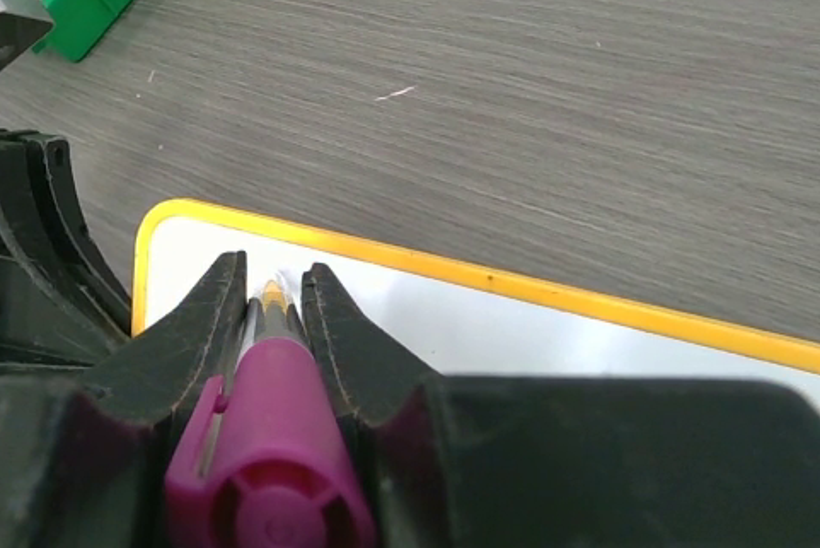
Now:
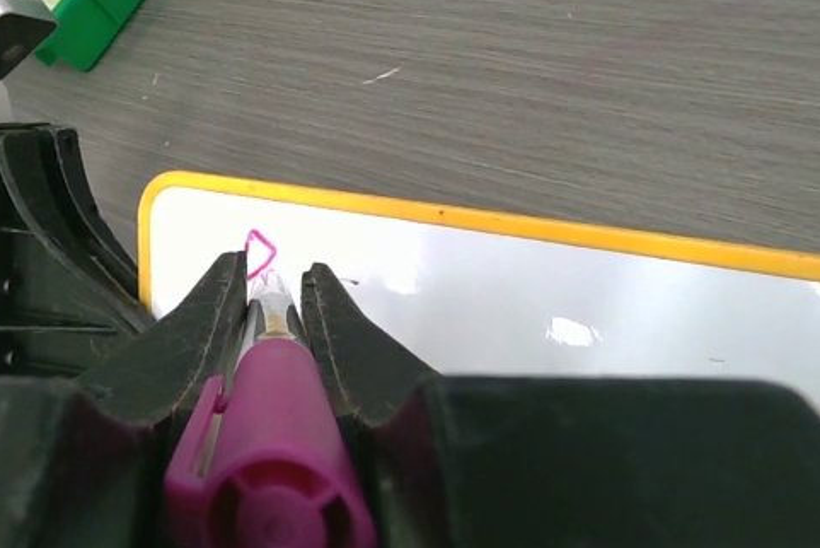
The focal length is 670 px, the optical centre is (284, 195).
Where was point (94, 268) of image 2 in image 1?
[83, 300]
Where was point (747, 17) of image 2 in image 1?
[789, 63]
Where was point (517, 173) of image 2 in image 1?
[538, 210]
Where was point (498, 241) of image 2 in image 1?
[558, 317]
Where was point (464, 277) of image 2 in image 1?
[514, 352]
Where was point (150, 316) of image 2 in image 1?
hidden
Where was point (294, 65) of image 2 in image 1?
[301, 74]
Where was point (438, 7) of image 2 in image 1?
[459, 24]
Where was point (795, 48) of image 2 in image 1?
out of view
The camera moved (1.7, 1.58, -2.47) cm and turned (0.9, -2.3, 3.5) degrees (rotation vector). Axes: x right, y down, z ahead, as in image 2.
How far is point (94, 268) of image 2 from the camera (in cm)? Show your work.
Same point in image 1: (83, 300)
Lens distortion: small
Corrected for the turn = (83, 300) rotated by (-0.9, 2.3, -3.5) degrees = (118, 321)
Shift in y = 321 - 268 = 53 px
Pixels from centre = 321 - 195 = 126 px
Depth = (focal length × move down - pixels from centre × move ahead) / shift = (670 × 1.58 - 126 × (-2.47)) / 53 = (1058.6 - (-311.22)) / 53 = 1369.82 / 53 = 25.8 cm
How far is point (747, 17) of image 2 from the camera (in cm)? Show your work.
Same point in image 1: (789, 63)
Lens distortion: small
Corrected for the turn = (789, 63) rotated by (-0.9, 2.3, -3.5) degrees = (822, 38)
Shift in x = 822 - 747 = 75 px
Pixels from centre = 822 - 284 = 538 px
Depth = (focal length × move right - pixels from centre × move ahead) / shift = (670 × 1.7 - 538 × (-2.47)) / 75 = (1139 - (-1328.86)) / 75 = 2467.86 / 75 = 32.9 cm
